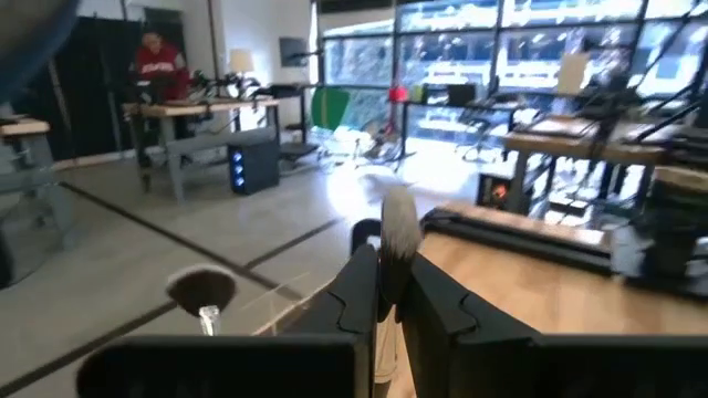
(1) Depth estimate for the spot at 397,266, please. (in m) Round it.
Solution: Roughly 0.09m.
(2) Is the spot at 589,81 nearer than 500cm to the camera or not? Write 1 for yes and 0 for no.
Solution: 1
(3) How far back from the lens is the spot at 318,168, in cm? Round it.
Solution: It's 434cm away.
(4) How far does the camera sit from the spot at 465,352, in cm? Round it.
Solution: Looks like 6cm.
